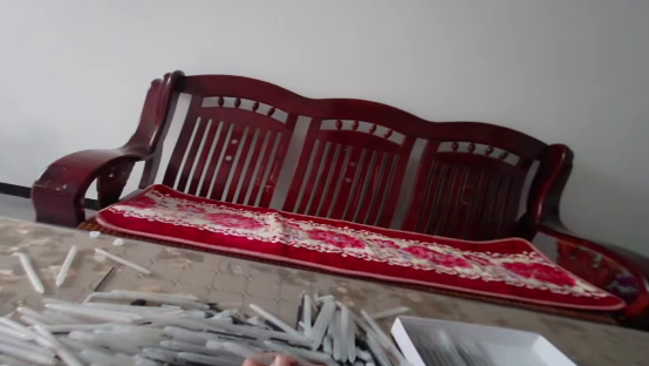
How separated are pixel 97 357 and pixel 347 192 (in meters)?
1.226

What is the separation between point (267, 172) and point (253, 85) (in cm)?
46.3

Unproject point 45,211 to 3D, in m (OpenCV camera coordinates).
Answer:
(-0.728, 0.097, 0.890)

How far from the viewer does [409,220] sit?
160.2 centimetres

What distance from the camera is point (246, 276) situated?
26.18 inches

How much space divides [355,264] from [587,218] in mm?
1169

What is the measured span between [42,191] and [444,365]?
3.228ft

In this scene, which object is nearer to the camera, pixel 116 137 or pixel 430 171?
pixel 116 137

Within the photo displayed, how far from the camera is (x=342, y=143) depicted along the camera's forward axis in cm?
151.7

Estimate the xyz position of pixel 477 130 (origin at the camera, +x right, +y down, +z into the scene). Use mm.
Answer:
(633, -301, 1618)

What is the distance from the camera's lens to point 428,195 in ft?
5.321

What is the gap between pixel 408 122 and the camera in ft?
5.156

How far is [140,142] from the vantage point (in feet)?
4.543

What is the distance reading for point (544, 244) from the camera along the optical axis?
1648 mm

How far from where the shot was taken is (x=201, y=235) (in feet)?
3.308

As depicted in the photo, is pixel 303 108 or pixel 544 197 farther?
pixel 544 197

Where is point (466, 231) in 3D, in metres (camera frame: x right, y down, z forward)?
(0.590, 0.264, 1.671)

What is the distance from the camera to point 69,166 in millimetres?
910

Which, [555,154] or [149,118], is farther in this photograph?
[555,154]

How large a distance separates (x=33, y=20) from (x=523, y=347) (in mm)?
1951

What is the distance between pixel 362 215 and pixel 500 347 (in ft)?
3.120
